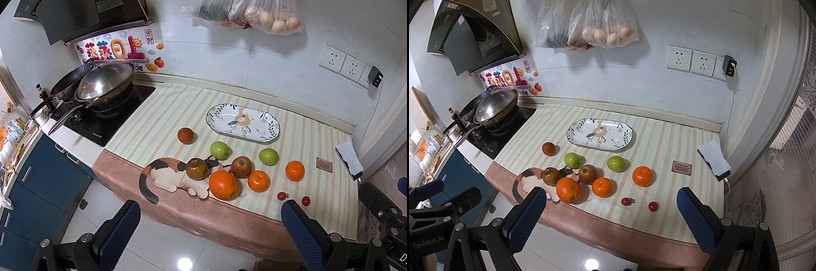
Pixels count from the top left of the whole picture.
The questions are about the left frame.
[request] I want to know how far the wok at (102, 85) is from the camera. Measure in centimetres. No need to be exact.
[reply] about 57 centimetres
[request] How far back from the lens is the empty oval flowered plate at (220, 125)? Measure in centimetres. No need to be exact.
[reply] about 63 centimetres
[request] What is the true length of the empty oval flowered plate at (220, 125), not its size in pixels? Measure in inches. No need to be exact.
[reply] about 11 inches
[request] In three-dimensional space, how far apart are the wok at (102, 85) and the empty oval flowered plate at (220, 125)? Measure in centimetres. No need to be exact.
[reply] about 51 centimetres
